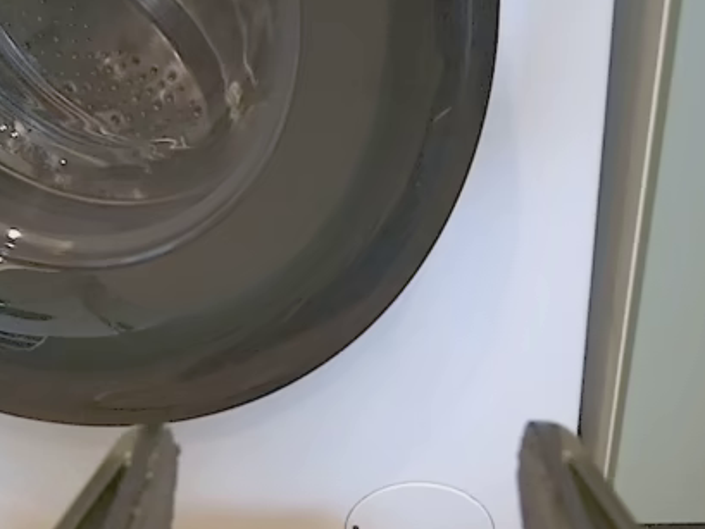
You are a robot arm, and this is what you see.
Depth estimate for point (x=693, y=519), please. Point (x=693, y=519) sits about 632 millimetres away.
Let me know the depth of point (x=467, y=269). That's 513 millimetres.
Okay, point (x=693, y=130) versus point (x=66, y=472): which one's closer to the camera? Point (x=693, y=130), by the look of it.
Give the depth of point (x=14, y=74) relative to the camera. 490 millimetres.
Between point (x=295, y=88) and point (x=455, y=266), which is nearer the lens? Looks like point (x=295, y=88).
